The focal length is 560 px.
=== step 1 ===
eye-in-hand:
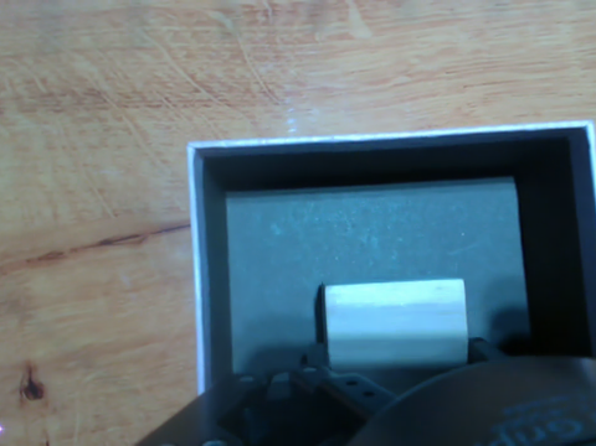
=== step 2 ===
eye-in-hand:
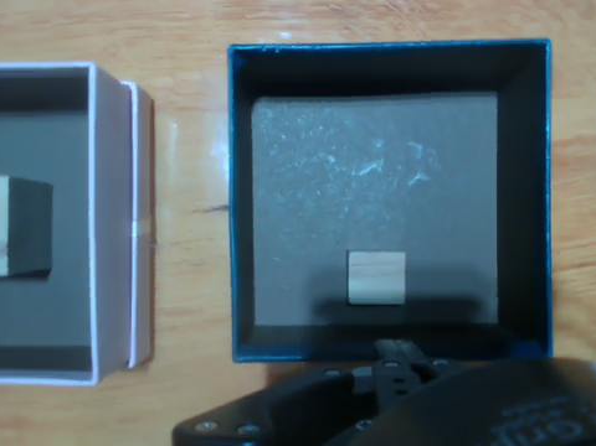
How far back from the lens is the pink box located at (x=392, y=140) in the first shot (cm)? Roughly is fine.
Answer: 20
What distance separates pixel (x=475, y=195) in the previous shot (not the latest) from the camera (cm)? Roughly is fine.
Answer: 27
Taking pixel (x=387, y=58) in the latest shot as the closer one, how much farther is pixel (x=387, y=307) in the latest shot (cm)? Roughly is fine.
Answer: 5
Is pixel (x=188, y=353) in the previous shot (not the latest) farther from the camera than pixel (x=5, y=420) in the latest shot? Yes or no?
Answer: no
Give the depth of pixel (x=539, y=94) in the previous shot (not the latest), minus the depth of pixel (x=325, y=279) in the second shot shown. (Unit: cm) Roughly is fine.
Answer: -5
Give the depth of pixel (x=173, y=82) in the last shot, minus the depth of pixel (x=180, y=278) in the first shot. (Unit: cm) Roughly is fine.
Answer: 6
